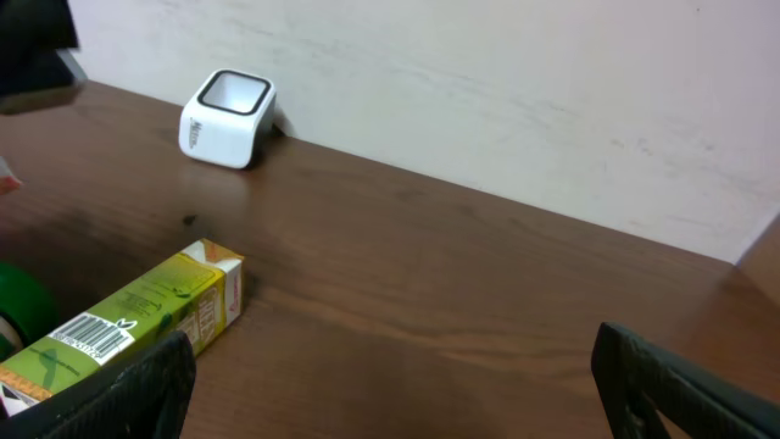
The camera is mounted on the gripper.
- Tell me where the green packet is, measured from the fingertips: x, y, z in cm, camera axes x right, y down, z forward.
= [-11.8, 1.2, 13.4]
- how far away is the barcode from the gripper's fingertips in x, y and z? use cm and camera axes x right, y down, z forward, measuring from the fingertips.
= [-14.6, 2.3, 9.8]
